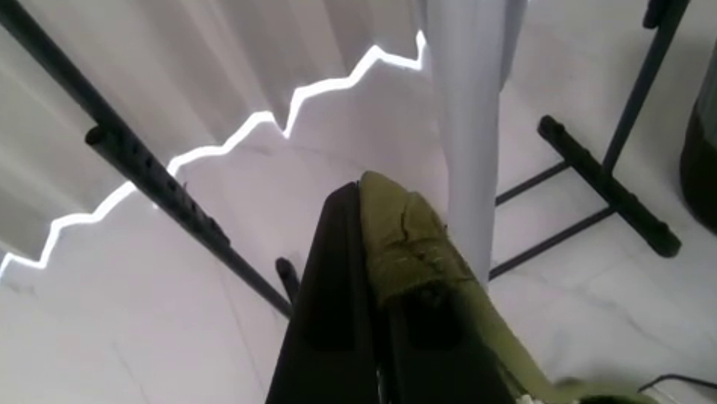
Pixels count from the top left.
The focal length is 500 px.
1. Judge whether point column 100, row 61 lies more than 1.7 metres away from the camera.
no
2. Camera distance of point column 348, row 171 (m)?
approximately 1.241 metres
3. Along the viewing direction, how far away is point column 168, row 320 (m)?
approximately 1.116 metres
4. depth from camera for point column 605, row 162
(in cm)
approximately 103.8 centimetres
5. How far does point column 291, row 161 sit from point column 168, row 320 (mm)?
approximately 499 millimetres
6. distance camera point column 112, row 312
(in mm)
approximately 1154 millimetres
